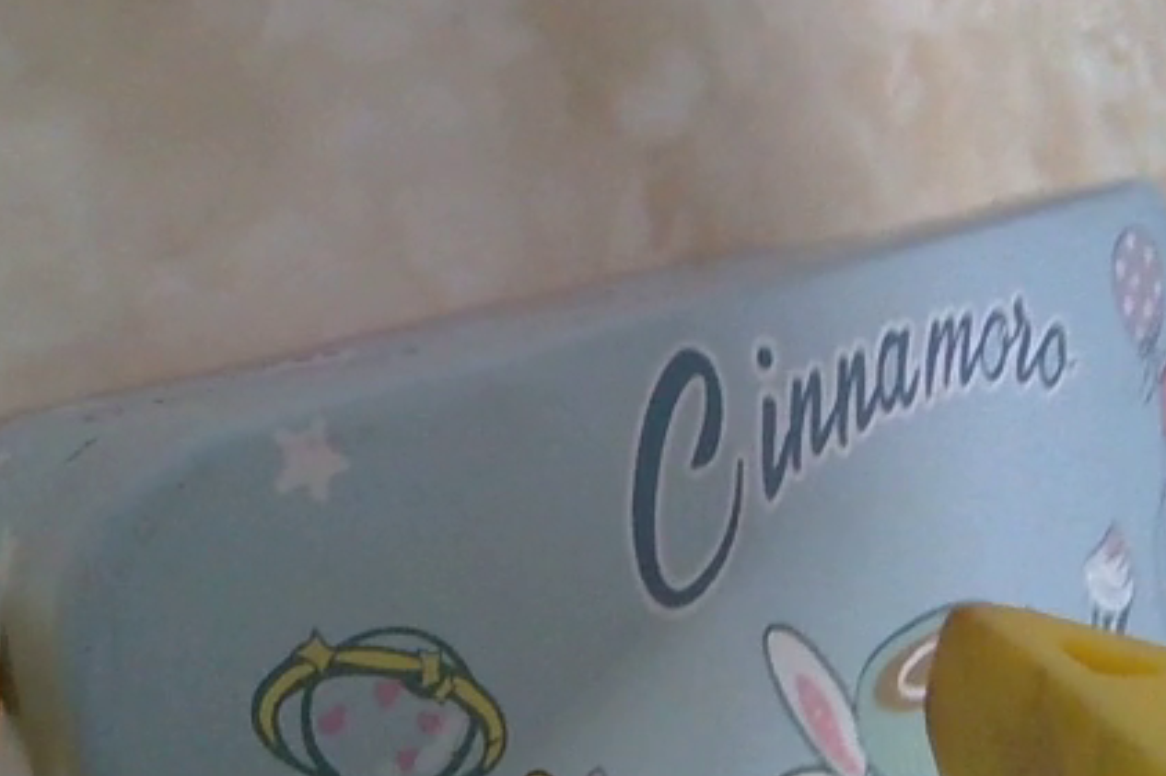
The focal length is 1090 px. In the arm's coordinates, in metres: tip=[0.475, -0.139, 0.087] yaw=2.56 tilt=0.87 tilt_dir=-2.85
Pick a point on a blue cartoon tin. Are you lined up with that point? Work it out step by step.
Blue cartoon tin: at (548, 606)
Spot straight below the gripper: (463, 654)
Offset right in the image ≈ 0.004 m
Offset up in the image ≈ 0.004 m
Image right, in the arm's axes = (cos(yaw), sin(yaw)) = (cos(2.56), sin(2.56)) = (-0.836, 0.549)
Image up, in the arm's axes = (-sin(yaw), cos(yaw)) = (-0.549, -0.836)
Move = offset right · image right + offset up · image up = 0.004 · (-0.836, 0.549) + 0.004 · (-0.549, -0.836) = (-0.006, -0.001) m
New position = tip + move = (0.475, -0.139) + (-0.006, -0.001) = (0.469, -0.140) m
Distance to move = √((-0.006)² + (-0.001)²) = 0.006 m
Lined up (within 0.02 m)? 0.006 < 0.02, so yes
